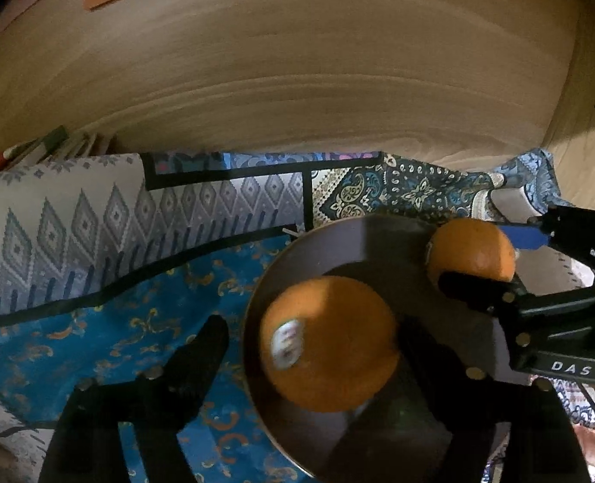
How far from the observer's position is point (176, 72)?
0.127 meters

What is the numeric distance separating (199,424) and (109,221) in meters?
0.115

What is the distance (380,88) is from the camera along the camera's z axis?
0.564 feet

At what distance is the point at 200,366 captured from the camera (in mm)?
78

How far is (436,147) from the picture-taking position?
230mm

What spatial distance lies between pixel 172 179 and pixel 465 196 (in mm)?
285

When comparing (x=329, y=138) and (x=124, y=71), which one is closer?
(x=124, y=71)

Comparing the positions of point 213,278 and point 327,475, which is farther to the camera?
point 213,278

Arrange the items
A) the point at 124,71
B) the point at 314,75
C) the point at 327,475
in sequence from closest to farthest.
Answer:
the point at 327,475, the point at 124,71, the point at 314,75

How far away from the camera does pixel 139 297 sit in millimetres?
118

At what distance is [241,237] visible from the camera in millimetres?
185

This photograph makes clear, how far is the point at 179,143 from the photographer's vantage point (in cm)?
16.5

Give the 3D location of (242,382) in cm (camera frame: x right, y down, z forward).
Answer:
(-3.2, 8.0, 13.4)

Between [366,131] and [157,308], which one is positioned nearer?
[157,308]

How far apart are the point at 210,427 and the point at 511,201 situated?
392 millimetres

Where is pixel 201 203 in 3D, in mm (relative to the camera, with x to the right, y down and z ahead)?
(-60, -24, 157)

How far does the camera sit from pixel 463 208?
25.1cm

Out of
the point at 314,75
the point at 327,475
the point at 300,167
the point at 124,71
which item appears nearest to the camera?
the point at 327,475

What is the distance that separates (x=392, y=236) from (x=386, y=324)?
0.106 meters

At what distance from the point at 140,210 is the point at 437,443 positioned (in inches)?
7.82

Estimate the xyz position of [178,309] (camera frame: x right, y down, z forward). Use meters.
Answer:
(-0.072, 0.040, 0.144)

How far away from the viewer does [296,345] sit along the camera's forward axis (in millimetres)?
95

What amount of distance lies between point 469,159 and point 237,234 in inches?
10.63
